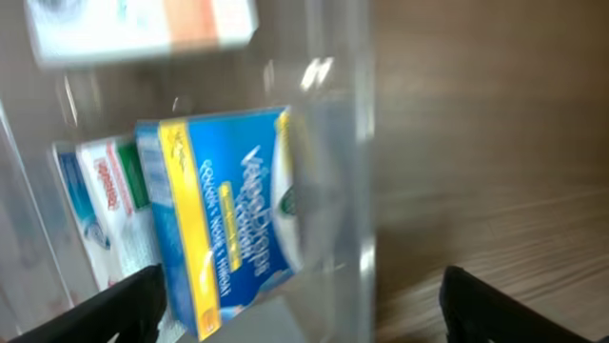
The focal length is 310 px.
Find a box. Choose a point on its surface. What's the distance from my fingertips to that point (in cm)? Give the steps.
Where the fingertips would meet: at (302, 281), depth ≈ 9.5 cm
Box: at (216, 161), depth ≈ 14.5 cm
Forward = object depth - fingertip depth = 14.5 - 9.5 = 5.0 cm
Right of the fingertips ≈ -4.1 cm
Down from the fingertips ≈ -3.9 cm
Total distance = √(forward² + right² + down²) = √(5.0² + (-4.1)² + (-3.9)²) = 7.6 cm
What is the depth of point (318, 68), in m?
0.215
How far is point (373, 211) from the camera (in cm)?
26.3
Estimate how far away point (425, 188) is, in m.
0.281
